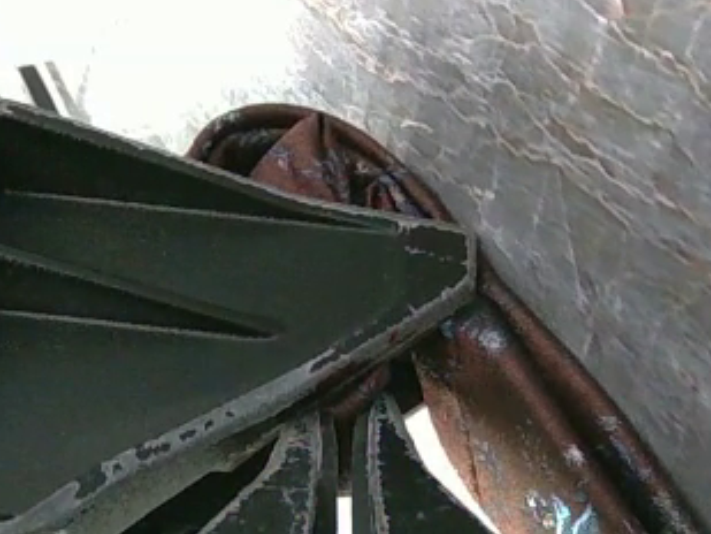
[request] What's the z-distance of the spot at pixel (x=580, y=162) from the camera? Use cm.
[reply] Roughly 11.9 cm
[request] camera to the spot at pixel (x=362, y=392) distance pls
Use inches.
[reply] Roughly 5.5 in
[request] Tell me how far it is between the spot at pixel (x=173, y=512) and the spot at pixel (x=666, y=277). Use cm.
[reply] Roughly 8.0 cm
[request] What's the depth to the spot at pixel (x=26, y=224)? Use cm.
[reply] Roughly 13.4 cm
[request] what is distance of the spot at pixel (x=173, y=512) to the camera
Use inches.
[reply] Roughly 5.4 in
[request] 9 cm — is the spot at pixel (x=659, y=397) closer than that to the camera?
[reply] No
